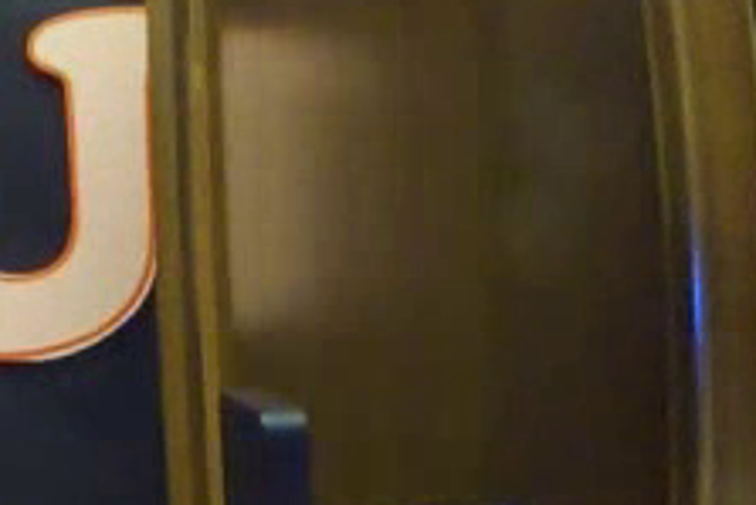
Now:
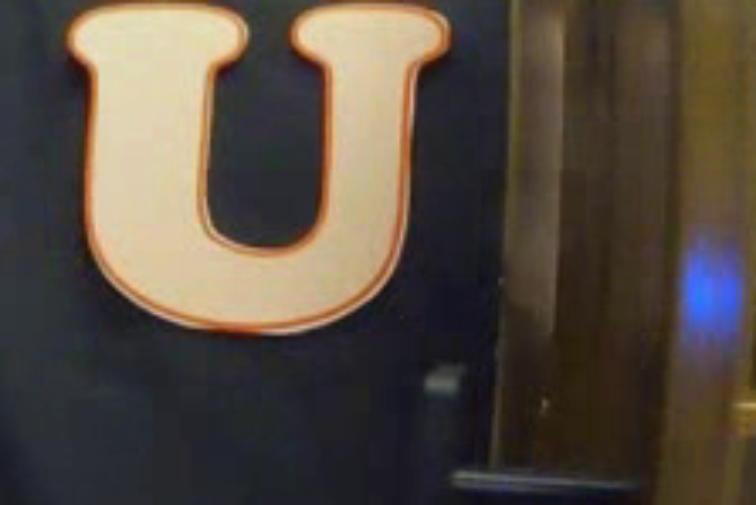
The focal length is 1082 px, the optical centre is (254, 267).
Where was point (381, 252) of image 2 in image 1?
[136, 266]
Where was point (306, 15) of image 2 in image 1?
[41, 28]
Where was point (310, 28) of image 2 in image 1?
[45, 42]
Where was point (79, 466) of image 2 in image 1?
out of view
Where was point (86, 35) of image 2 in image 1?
out of view
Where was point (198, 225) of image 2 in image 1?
out of view
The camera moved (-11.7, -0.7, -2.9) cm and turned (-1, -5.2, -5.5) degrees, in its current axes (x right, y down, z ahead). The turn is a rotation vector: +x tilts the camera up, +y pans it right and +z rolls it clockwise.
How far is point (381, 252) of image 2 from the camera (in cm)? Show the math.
Same point in image 1: (136, 266)
Lens distortion: small
Corrected for the turn = (136, 266) rotated by (1, 5.2, 5.5) degrees = (236, 241)
Parallax in x = 236 - 381 = -145 px
Pixels from centre = 236 - 254 = -18 px
Depth = (focal length · move right - pixels from centre · move ahead) / parallax = (1082 · (-11.7) - (-18) · (-2.9)) / (-145) = (-12659.4 - 52.2) / (-145) = -12711.6 / (-145) = 87.7 cm
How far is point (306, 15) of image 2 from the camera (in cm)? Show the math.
Same point in image 1: (41, 28)
Lens distortion: too large to triangulate
Estimated depth ≈ 89.2 cm
